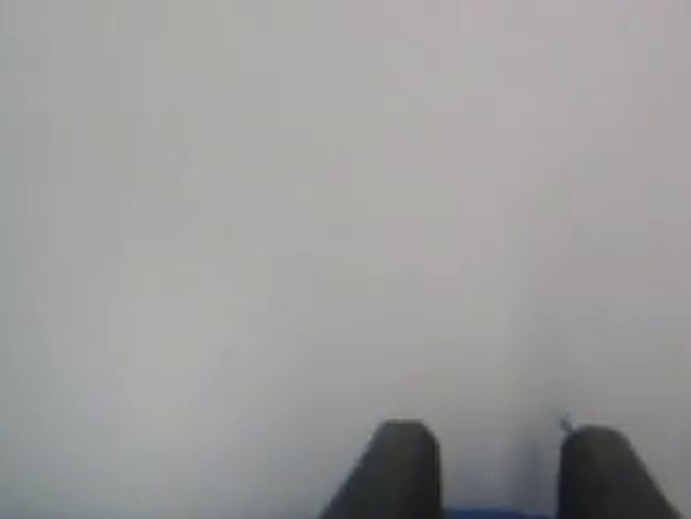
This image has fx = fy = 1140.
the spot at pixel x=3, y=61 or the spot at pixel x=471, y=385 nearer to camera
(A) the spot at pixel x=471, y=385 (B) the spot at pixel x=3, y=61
A
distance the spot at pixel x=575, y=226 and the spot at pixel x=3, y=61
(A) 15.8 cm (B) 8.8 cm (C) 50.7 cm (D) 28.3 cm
B
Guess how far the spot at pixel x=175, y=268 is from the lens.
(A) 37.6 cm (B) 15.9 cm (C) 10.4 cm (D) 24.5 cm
B
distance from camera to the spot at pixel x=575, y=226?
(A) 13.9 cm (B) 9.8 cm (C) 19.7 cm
A
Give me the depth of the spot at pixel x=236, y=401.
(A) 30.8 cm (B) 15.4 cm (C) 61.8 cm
B
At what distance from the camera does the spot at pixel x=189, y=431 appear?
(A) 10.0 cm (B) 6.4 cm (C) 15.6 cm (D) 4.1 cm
C
